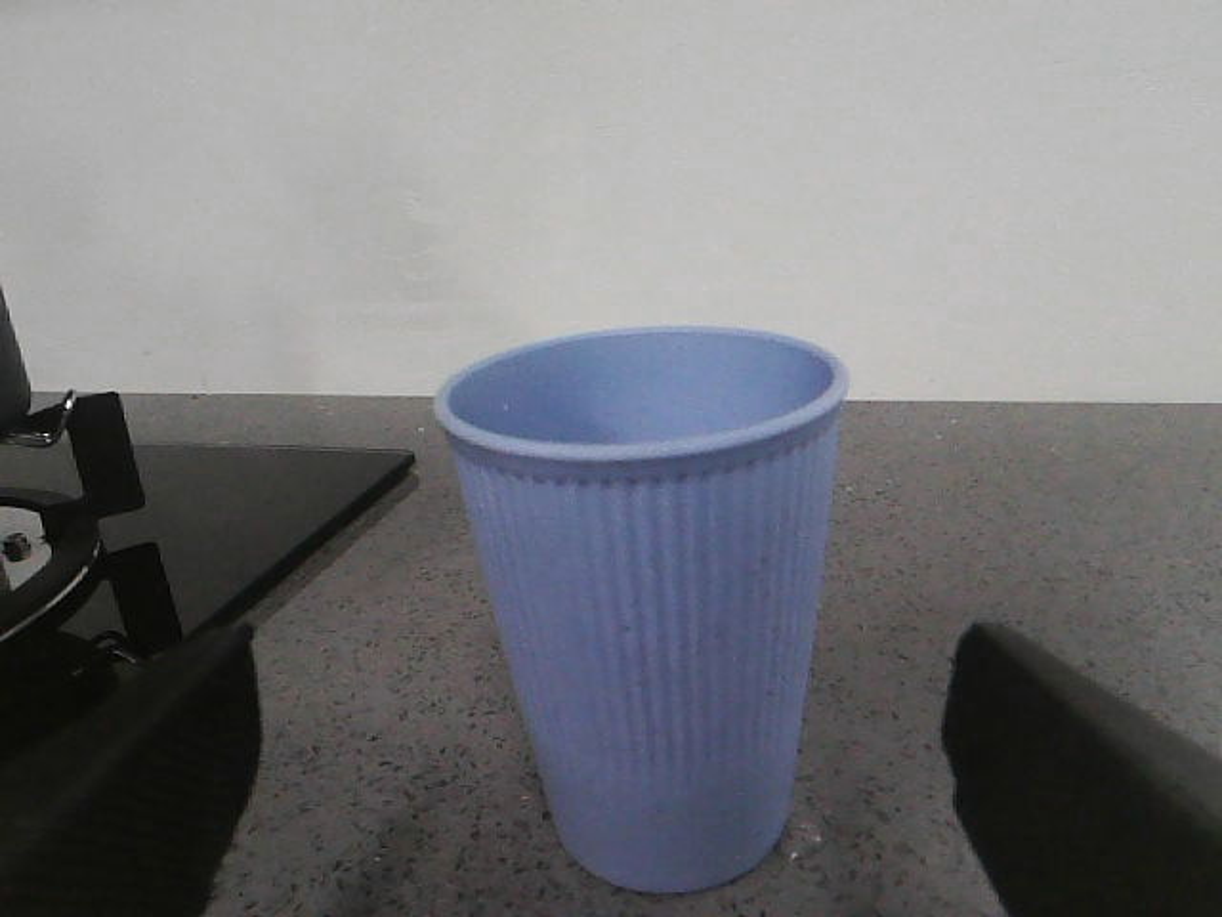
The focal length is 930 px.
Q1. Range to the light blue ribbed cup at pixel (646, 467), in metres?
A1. 0.154 m

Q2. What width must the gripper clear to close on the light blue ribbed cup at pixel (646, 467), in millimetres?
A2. 67 mm

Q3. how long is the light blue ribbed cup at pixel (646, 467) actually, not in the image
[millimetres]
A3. 123 mm

